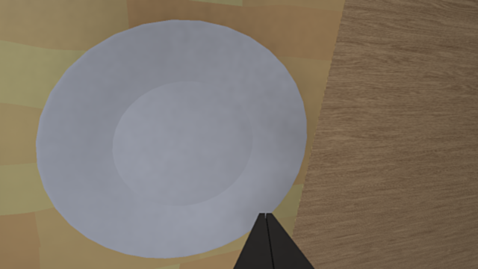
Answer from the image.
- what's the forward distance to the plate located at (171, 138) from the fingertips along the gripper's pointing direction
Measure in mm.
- 107 millimetres.
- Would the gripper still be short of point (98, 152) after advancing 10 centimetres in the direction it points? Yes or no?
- No.
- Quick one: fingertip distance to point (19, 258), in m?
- 0.245 metres.
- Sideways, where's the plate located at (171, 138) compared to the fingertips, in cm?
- Left by 7.4 centimetres.
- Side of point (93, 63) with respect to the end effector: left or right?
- Left.
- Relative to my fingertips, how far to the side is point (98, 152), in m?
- Left by 0.127 metres.
